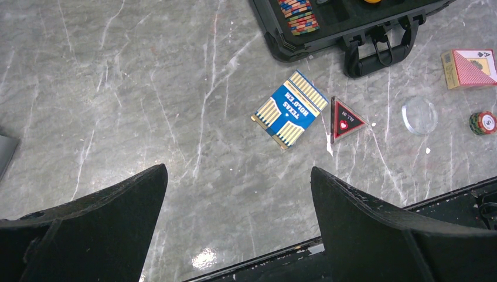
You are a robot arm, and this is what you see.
Give the horizontal offset in the image from the fingertips to the case handle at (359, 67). Report lengths in centimetres. Return JSON. Positive means left.
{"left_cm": -17.1}
If we only count the gripper's forward direction, how far is the case handle from the fingertips, in centimetres? Return JSON.
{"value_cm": 24.5}
